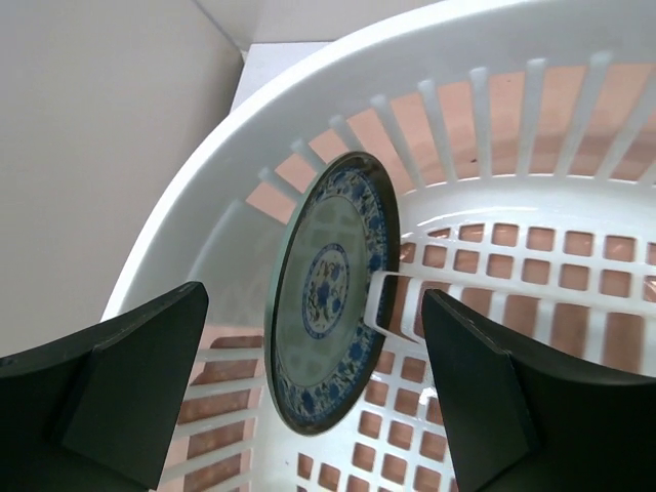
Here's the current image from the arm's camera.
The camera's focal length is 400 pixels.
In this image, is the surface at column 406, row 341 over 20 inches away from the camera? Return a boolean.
false

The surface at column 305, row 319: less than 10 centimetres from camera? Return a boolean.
false

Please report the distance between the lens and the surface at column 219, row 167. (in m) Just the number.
0.184

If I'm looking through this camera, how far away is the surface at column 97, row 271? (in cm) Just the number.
33.4

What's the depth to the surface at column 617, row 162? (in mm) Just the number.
212

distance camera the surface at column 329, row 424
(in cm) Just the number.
22.1

